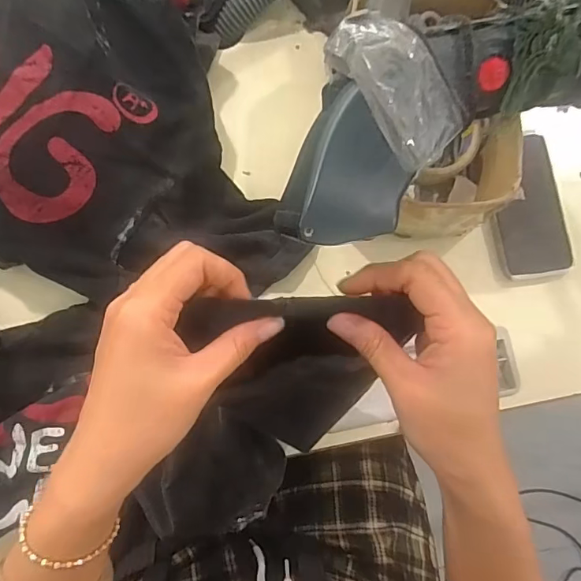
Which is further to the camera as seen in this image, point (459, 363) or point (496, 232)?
point (496, 232)

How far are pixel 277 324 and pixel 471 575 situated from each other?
0.198 m

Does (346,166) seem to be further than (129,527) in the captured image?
No

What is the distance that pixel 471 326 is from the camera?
0.237 metres

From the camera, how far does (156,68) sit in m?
0.416

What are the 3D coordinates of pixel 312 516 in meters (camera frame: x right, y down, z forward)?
(0.022, 0.229, 0.467)

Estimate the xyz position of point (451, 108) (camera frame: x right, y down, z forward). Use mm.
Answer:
(76, -85, 239)

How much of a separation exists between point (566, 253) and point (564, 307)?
0.185 ft

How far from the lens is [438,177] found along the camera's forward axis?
48.9cm

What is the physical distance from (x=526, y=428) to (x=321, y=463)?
3.582ft

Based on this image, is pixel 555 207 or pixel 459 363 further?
pixel 555 207

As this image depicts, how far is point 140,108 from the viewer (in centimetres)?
40.7

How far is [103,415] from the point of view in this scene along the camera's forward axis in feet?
0.714

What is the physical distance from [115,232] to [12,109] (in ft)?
0.378

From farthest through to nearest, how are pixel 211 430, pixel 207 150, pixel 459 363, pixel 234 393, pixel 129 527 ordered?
1. pixel 207 150
2. pixel 129 527
3. pixel 211 430
4. pixel 234 393
5. pixel 459 363

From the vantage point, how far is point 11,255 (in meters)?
0.416

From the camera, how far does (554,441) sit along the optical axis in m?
1.310

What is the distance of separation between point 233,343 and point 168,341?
36 mm

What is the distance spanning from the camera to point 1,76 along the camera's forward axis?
369 mm

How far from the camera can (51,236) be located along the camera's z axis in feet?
1.338

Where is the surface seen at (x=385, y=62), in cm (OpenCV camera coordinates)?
(4.2, -10.2, 22.9)

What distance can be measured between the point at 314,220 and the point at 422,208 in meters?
0.238

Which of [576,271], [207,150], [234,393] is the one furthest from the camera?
[576,271]
